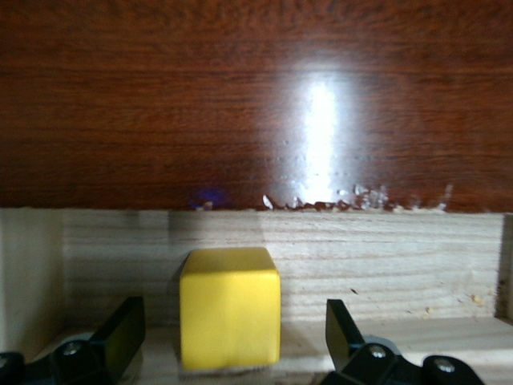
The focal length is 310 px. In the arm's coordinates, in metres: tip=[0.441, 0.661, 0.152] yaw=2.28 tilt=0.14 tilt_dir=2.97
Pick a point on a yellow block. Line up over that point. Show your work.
Yellow block: pixel (228, 285)
Where the gripper would land: (238, 306)
Error right in the image ~ -0.005 m
Error up in the image ~ 0.015 m
Image right, in the arm's axes = (cos(yaw), sin(yaw)) = (cos(2.28), sin(2.28)) = (-0.651, 0.759)
Image up, in the arm's axes = (-sin(yaw), cos(yaw)) = (-0.759, -0.651)
Move = error right * image right + error up * image up = -0.005 * (-0.651, 0.759) + 0.015 * (-0.759, -0.651) = (-0.008, -0.014) m
Target = tip + move = (0.441, 0.661) + (-0.008, -0.014) = (0.433, 0.647) m
Distance to move = sqrt((-0.008)**2 + (-0.014)**2) = 0.016 m
Lined up already (within 0.02 m)? 0.016 < 0.02, so yes
